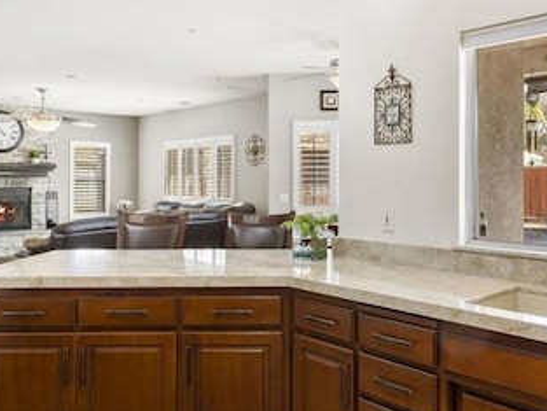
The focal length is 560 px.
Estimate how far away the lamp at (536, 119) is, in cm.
275.8
